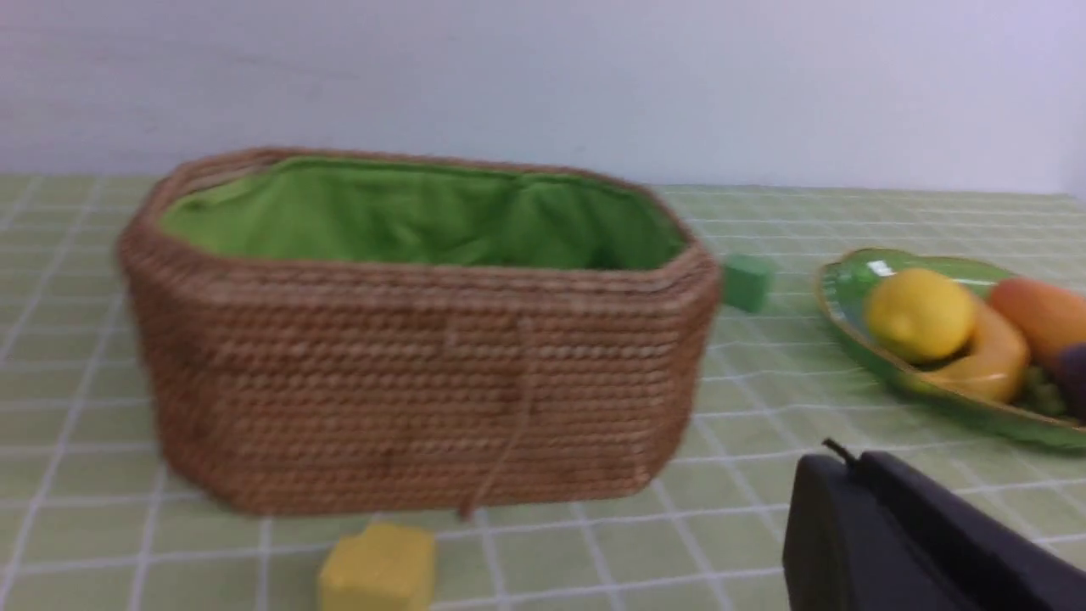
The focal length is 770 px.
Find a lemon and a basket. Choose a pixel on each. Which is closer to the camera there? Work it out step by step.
Lemon: pixel (921, 306), depth ≈ 51.0 cm
Basket: pixel (375, 384), depth ≈ 30.3 cm
Depths: 30.3 < 51.0
Closer: basket
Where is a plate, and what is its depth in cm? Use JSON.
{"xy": [846, 278], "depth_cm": 59.9}
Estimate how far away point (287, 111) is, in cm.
71.4
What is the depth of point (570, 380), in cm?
32.6
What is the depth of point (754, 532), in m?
0.382
